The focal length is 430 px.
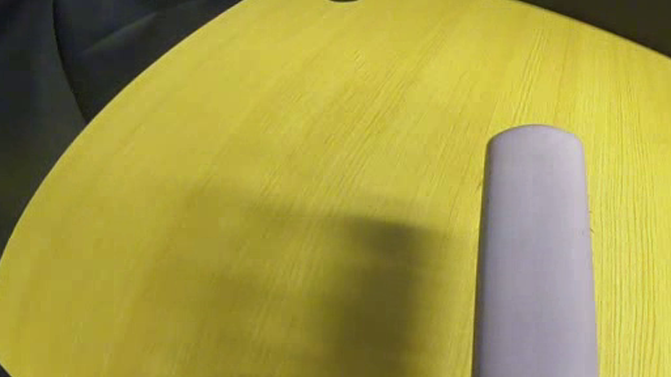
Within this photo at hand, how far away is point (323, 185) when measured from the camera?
0.345 metres

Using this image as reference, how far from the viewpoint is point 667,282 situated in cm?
25.4

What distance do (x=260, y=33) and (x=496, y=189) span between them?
48.1 centimetres

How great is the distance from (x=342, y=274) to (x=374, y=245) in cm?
3.5

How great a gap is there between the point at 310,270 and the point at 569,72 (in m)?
0.401

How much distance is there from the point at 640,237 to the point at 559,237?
0.269 meters

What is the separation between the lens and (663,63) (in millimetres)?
469

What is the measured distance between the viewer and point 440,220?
31.2 cm

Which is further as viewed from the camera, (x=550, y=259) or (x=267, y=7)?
(x=267, y=7)

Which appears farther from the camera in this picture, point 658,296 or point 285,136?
point 285,136

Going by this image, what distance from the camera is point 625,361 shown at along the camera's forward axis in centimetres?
21.9

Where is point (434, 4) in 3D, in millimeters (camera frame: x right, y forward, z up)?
(114, 552, 305)

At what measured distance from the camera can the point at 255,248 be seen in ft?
1.023

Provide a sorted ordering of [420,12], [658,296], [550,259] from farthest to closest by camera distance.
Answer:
1. [420,12]
2. [658,296]
3. [550,259]

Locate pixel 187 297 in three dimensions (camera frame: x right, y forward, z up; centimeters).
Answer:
(-11.7, 29.0, -8.2)

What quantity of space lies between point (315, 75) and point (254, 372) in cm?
32.9

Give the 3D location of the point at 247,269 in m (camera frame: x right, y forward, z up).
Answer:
(-0.068, 0.301, -0.062)

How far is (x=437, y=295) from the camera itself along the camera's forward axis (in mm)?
272

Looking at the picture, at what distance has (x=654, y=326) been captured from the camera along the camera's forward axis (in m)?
0.232

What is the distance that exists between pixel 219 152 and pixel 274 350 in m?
0.204

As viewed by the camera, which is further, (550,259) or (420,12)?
(420,12)

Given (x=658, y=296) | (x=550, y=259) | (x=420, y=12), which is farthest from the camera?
(x=420, y=12)

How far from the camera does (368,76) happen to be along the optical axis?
0.438m
